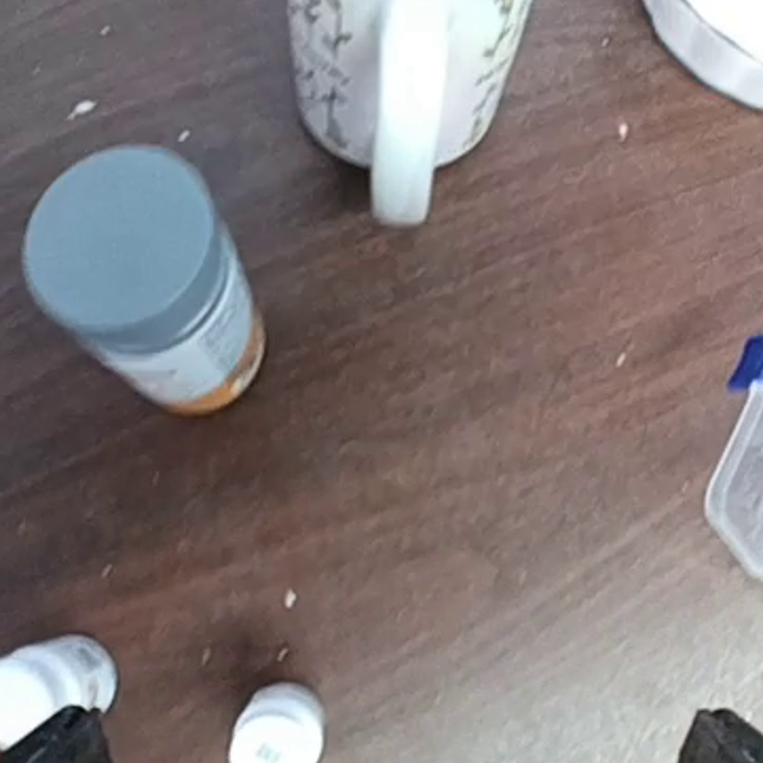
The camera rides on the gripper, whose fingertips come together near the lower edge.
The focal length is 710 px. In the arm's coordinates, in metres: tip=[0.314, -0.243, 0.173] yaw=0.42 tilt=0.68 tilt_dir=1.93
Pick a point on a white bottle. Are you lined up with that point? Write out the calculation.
White bottle: at (45, 677)
Where the gripper would land if it went straight down: (375, 647)
Error right in the image ≈ -0.104 m
Error up in the image ≈ -0.010 m
Image right, in the arm's axes = (cos(yaw), sin(yaw)) = (cos(0.42), sin(0.42)) = (0.913, 0.408)
Image up, in the arm's axes = (-sin(yaw), cos(yaw)) = (-0.408, 0.913)
Move = error right · image right + error up · image up = -0.104 · (0.913, 0.408) + (-0.010) · (-0.408, 0.913) = (-0.091, -0.052) m
Target = tip + move = (0.314, -0.243) + (-0.091, -0.052) = (0.223, -0.295) m
Length of the move = √((-0.091)² + (-0.052)²) = 0.105 m
Lined up (within 0.02 m)? 0.105 ≥ 0.02, so no
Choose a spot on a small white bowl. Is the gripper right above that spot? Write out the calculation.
Small white bowl: at (759, 9)
Where the gripper would land if it went straight down: (375, 647)
Error right in the image ≈ 0.193 m
Error up in the image ≈ 0.294 m
Image right, in the arm's axes = (cos(yaw), sin(yaw)) = (cos(0.42), sin(0.42)) = (0.913, 0.408)
Image up, in the arm's axes = (-sin(yaw), cos(yaw)) = (-0.408, 0.913)
Move = error right · image right + error up · image up = 0.193 · (0.913, 0.408) + 0.294 · (-0.408, 0.913) = (0.056, 0.347) m
Target = tip + move = (0.314, -0.243) + (0.056, 0.347) = (0.370, 0.104) m
Length of the move = √(0.056² + 0.347²) = 0.351 m
Lined up (within 0.02 m)? 0.351 ≥ 0.02, so no
